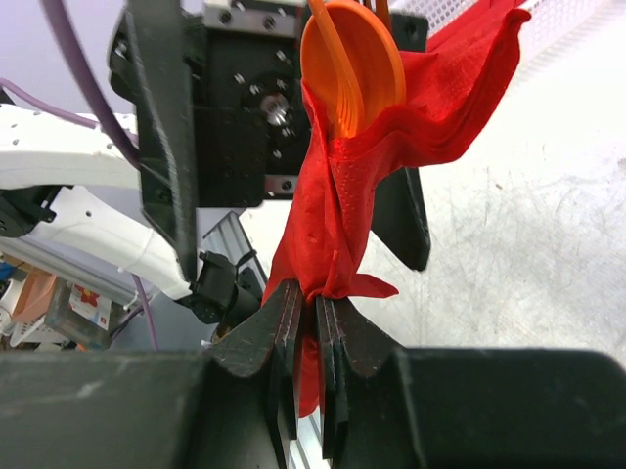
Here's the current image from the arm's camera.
deeper object, the spot at pixel (618,153) vs the spot at pixel (156,397):
spot at pixel (618,153)
the spot at pixel (391,393) camera range (meters):
0.03
camera-to-spot at pixel (350,160) distance (meters):
0.11
the spot at pixel (479,206) z-depth (meters):
0.50
deeper object, the spot at pixel (212,106) vs the spot at pixel (335,56):
spot at pixel (212,106)
the spot at pixel (479,206)–the spot at pixel (618,153) distance (meters):
0.16
Distance (the spot at pixel (212,106), the spot at pixel (391,393)) (meters):
0.18
